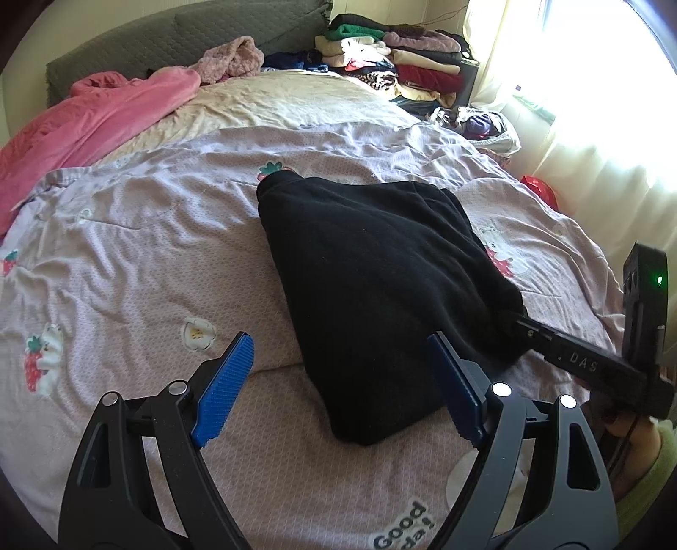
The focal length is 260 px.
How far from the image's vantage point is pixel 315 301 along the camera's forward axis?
0.161 meters

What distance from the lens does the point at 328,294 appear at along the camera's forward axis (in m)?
0.160

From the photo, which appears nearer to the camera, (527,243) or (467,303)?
(467,303)

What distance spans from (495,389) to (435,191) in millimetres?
240

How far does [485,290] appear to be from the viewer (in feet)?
0.588

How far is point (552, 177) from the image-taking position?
1.086 metres

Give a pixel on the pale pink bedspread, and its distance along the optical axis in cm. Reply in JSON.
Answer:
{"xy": [126, 262], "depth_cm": 21.8}

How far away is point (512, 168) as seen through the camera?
129.1cm

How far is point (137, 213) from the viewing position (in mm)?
256

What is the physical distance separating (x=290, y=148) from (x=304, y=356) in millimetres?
352

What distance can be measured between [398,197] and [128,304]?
0.946ft

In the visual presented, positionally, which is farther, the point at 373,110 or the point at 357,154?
the point at 373,110

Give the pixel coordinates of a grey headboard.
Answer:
(169, 38)

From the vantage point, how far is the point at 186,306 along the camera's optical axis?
0.663ft

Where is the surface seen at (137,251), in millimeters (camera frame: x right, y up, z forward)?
(-226, 21, 230)

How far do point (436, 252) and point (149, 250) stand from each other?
28.9 cm

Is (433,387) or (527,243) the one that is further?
(527,243)

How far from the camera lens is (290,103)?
2.204ft

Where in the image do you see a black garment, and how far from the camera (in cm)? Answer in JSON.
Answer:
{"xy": [372, 288], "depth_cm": 16.0}

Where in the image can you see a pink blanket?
(85, 123)

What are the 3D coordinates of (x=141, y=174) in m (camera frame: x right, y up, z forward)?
(-0.319, 0.154, 0.314)
